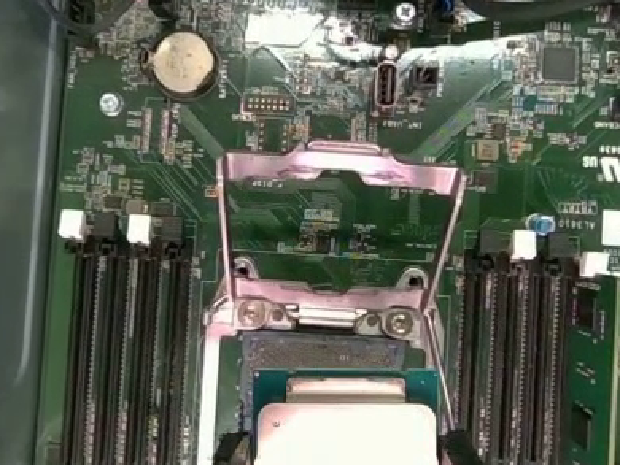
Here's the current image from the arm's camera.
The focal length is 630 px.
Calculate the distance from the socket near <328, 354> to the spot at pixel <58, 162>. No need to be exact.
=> 4 in
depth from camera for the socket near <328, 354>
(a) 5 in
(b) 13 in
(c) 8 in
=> c
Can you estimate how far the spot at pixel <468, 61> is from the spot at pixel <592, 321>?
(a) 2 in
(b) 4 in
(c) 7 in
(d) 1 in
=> b
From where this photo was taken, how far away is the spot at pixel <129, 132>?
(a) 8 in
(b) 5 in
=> a
